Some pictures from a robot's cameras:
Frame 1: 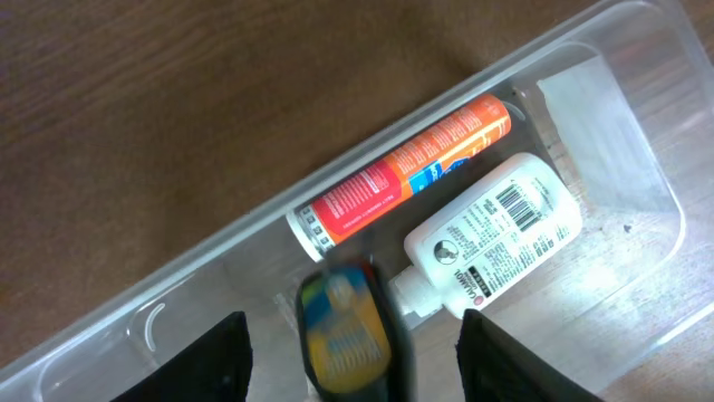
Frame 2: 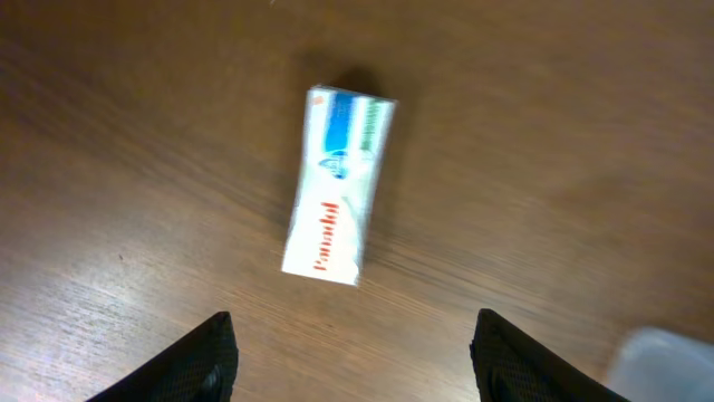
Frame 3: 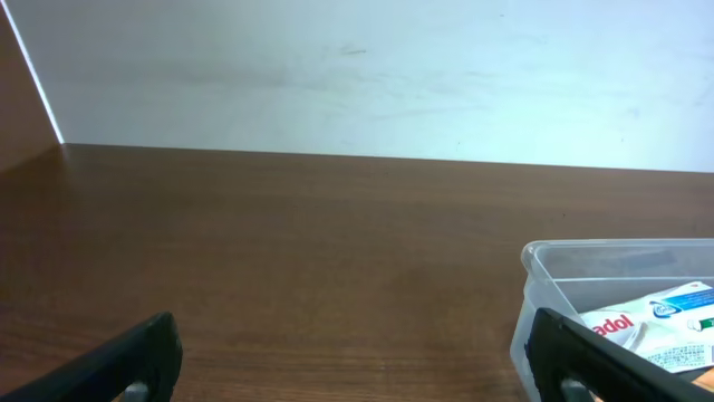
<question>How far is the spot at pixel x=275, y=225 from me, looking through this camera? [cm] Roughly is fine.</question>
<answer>44 centimetres</answer>
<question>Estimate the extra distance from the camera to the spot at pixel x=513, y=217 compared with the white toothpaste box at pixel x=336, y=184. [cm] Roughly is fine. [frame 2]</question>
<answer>4 centimetres</answer>
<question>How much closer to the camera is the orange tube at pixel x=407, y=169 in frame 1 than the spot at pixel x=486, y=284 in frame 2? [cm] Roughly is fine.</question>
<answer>7 centimetres</answer>
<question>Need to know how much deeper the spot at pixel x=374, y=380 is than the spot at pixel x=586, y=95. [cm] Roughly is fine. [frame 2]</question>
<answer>4 centimetres</answer>
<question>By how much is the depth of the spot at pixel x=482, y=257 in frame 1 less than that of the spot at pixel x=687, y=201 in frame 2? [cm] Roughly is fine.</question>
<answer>5 centimetres</answer>
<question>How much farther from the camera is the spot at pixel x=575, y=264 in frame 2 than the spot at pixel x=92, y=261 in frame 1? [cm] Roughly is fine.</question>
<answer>4 centimetres</answer>
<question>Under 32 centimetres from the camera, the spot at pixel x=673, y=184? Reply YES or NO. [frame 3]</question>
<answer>NO</answer>
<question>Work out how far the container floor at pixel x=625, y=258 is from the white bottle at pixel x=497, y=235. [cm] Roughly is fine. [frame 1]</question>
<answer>12 centimetres</answer>
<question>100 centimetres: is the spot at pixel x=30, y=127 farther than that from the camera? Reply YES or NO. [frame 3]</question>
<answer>NO</answer>
